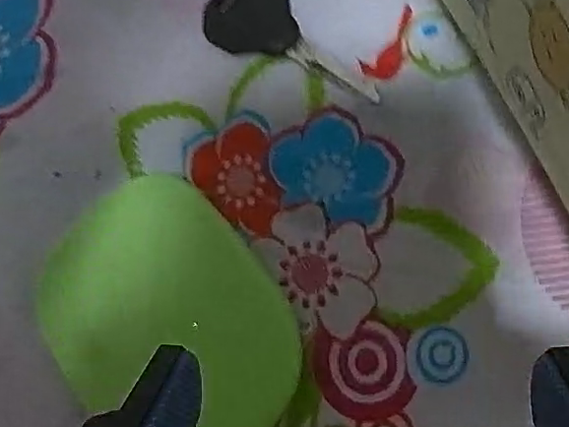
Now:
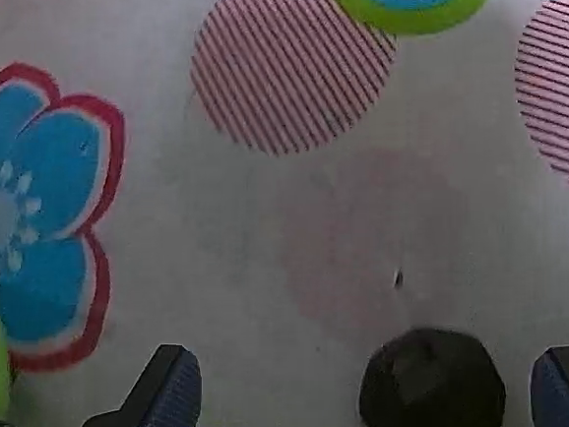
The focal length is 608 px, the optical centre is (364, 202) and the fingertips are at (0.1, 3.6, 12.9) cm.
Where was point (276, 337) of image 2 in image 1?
[156, 30]
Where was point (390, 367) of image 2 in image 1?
[219, 9]
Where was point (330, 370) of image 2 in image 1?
[187, 30]
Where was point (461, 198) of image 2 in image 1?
out of view
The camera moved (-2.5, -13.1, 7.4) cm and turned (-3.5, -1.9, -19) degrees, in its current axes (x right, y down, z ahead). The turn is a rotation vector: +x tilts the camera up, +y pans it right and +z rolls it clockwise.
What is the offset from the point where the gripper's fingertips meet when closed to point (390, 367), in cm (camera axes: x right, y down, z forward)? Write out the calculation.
Match in image 1: (219, 9)
Lens distortion: significant, but it mostly cancels in the depth
With the camera's turn undone = (219, 9) rotated by (3.5, 1.9, 19) degrees = (315, -65)
Disparity in y = -65 − 367 = -432 px
Pixels from centre = -65 − 202 = -267 px
Depth = (focal length × move down − pixels from centre × move ahead) / disparity = (608 × (-13.1) − (-267) × 7.4) / (-432) = (-7964.8 − (-1975.8)) / (-432) = -5989 / (-432) = 13.9 cm
Right of the camera = (x − centre x) × depth / focal length = (390 − 364) × 13.9 / 608 = 0.6 cm
Down from the camera = (y − centre y) × depth / focal length = (367 − 202) × 13.9 / 608 = 3.8 cm
From the fingertips = (right, down, depth) − fingertips = (0.6, 3.8, 13.9) − (0.1, 3.6, 12.9) = (0.5, 0.2, 1.0) cm
Is that point where the fingertips would close? maybe
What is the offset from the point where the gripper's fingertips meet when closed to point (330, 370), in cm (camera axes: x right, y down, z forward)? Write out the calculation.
Match in image 1: (187, 30)
Lens distortion: significant, but it mostly cancels in the depth
With the camera's turn undone = (187, 30) rotated by (3.5, 1.9, 19) degrees = (277, -55)
Disparity in y = -55 − 370 = -425 px
Pixels from centre = -55 − 202 = -257 px
Depth = (focal length × move down − pixels from centre × move ahead) / disparity = (608 × (-13.1) − (-257) × 7.4) / (-425) = (-7964.8 − (-1901.8)) / (-425) = -6063 / (-425) = 14.3 cm
Right of the camera = (x − centre x) × depth / focal length = (330 − 364) × 14.3 / 608 = -0.8 cm
Down from the camera = (y − centre y) × depth / focal length = (370 − 202) × 14.3 / 608 = 4.0 cm
From the fingertips = (right, down, depth) − fingertips = (-0.8, 4.0, 14.3) − (0.1, 3.6, 12.9) = (-0.9, 0.4, 1.4) cm
Is that point where the fingertips would close? maybe
